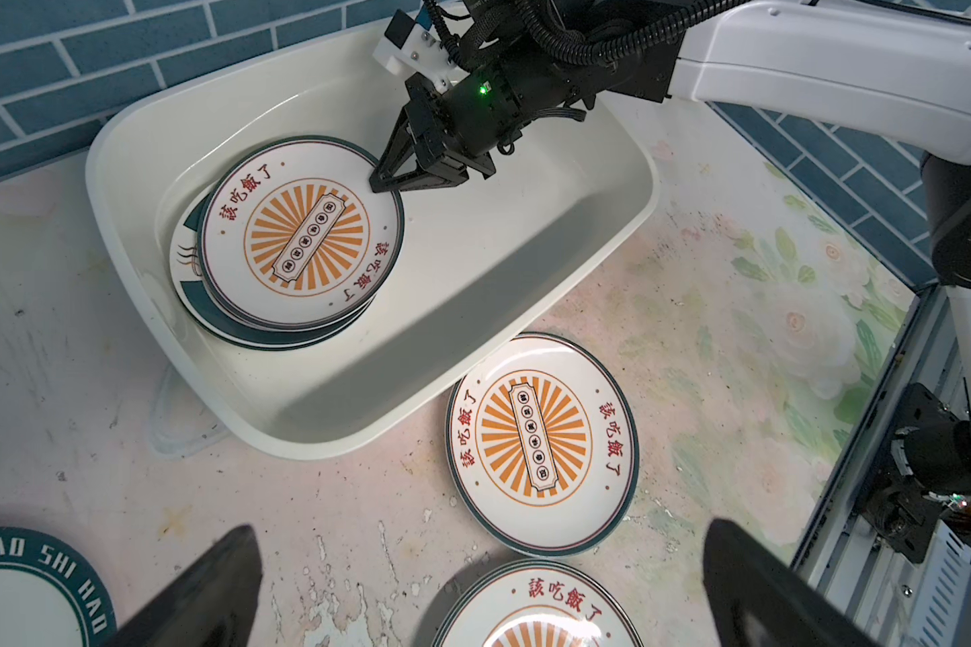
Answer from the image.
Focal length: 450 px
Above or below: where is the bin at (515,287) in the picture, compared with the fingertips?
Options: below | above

above

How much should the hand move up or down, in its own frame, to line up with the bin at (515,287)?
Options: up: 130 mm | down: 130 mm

down: 130 mm

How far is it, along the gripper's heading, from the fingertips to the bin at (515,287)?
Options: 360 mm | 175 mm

360 mm

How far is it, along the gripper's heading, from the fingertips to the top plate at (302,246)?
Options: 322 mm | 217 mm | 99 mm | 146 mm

322 mm

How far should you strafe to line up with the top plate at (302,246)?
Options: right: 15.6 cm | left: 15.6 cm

left: 15.6 cm

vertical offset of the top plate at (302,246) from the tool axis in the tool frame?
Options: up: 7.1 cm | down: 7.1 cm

down: 7.1 cm

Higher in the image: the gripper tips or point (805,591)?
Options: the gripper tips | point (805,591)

the gripper tips

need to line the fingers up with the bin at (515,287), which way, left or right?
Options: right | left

right

